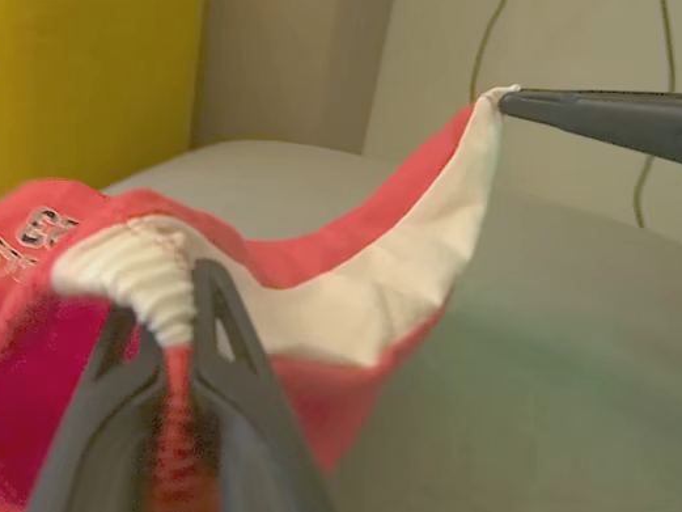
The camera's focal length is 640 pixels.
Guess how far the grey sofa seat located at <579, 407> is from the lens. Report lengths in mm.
345 mm
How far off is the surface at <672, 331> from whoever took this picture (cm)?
44.9 cm
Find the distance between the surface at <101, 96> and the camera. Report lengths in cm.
60.6 cm
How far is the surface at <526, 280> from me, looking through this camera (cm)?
46.2 cm
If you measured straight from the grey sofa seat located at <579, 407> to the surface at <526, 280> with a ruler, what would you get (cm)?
13.0 cm
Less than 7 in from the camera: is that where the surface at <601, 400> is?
no
